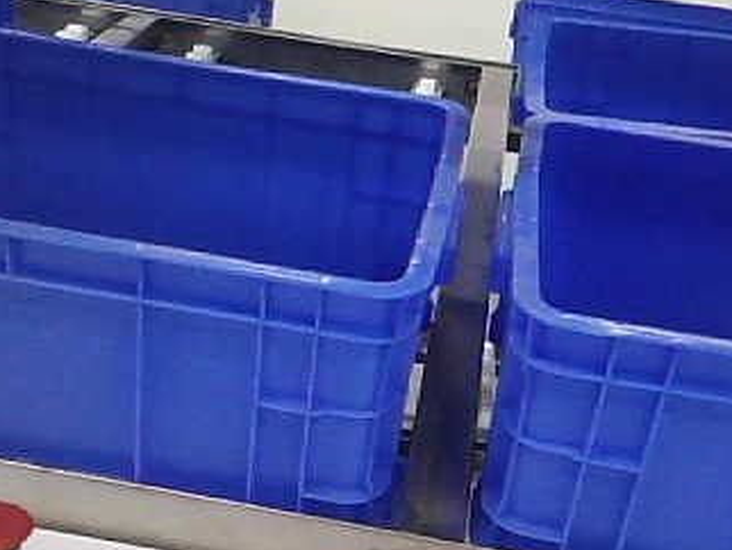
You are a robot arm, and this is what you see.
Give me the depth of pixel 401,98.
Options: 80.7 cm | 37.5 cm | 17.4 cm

80.7 cm

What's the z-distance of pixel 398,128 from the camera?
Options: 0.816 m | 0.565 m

0.816 m

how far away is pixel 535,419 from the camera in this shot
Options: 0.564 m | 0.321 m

0.564 m

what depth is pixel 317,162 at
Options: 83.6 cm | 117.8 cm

83.6 cm

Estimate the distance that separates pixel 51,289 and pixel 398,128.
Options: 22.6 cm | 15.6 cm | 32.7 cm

32.7 cm

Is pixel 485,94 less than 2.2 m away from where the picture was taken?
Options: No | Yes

Yes

